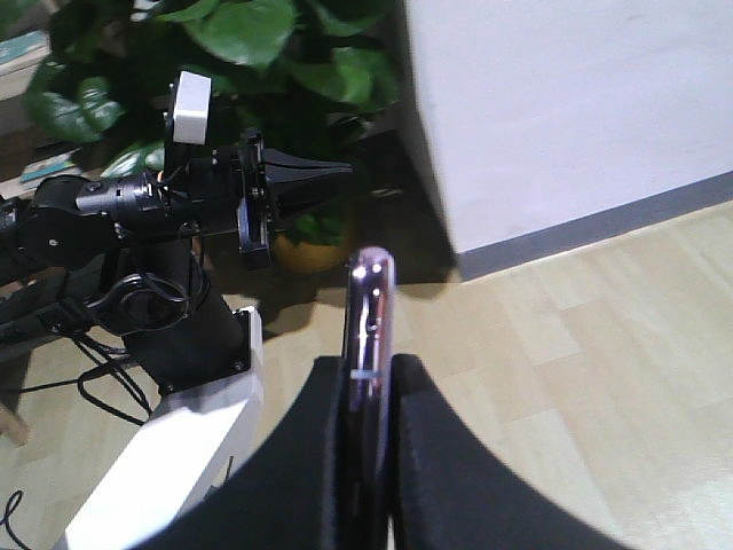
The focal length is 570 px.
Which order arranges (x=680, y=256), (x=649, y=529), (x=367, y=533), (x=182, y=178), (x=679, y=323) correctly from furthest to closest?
(x=680, y=256), (x=679, y=323), (x=649, y=529), (x=182, y=178), (x=367, y=533)

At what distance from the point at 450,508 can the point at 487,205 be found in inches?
53.20

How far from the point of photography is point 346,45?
1325mm

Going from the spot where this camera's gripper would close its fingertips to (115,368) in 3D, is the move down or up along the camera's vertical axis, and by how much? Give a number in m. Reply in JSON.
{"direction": "down", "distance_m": 0.078}

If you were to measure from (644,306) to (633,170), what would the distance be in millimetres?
326

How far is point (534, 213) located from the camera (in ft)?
4.626

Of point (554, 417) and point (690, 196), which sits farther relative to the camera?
point (690, 196)

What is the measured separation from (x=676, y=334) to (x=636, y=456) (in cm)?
32.2

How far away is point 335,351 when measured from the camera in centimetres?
164.9

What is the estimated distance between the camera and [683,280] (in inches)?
53.61

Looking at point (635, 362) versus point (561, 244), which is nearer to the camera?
point (635, 362)

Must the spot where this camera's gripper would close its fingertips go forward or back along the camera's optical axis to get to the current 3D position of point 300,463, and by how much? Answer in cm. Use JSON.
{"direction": "back", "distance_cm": 4.4}

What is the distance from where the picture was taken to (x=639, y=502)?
3.376 ft

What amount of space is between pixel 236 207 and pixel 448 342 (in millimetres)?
1041

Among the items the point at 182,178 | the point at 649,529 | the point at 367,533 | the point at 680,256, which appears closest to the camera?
the point at 367,533

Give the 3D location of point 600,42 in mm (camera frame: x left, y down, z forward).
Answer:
(-527, -486, 1300)

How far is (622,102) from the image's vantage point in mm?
1220

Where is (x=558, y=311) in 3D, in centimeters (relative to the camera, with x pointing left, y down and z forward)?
(-46.2, 13.4, 138.5)

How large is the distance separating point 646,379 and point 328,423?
1.275 meters

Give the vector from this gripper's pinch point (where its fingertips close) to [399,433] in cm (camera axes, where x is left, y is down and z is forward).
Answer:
(-0.4, -0.3, -3.5)

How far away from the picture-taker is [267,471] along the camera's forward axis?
0.075 m

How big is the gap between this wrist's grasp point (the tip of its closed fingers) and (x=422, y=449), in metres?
0.047

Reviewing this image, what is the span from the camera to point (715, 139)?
1.332m

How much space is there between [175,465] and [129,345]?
10.5cm

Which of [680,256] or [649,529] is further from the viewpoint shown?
[680,256]

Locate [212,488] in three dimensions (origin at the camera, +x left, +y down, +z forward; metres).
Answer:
(0.129, 0.193, 0.471)

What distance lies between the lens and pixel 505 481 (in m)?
0.073
